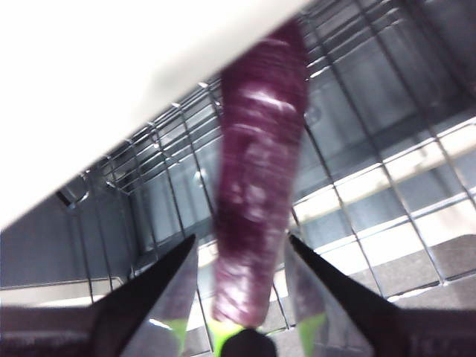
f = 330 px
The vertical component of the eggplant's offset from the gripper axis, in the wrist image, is 2 cm up.
